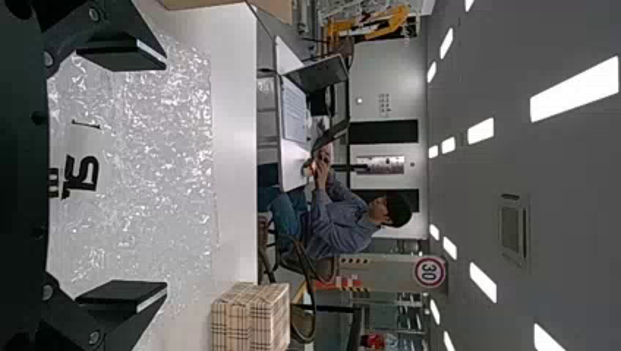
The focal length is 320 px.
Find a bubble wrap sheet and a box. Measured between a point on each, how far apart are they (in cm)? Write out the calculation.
Bubble wrap sheet: at (135, 228), depth ≈ 32.1 cm
Box: at (251, 307), depth ≈ 45.8 cm
Offset across the image ≈ 16.5 cm
Depth offset = 45.8 - 32.1 = 13.7 cm
Total distance = √(offset across the image² + depth offset²) = √(16.5² + 13.7²) = 21.4 cm
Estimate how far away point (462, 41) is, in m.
5.623
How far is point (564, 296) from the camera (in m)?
2.785
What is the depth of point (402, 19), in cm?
565.8
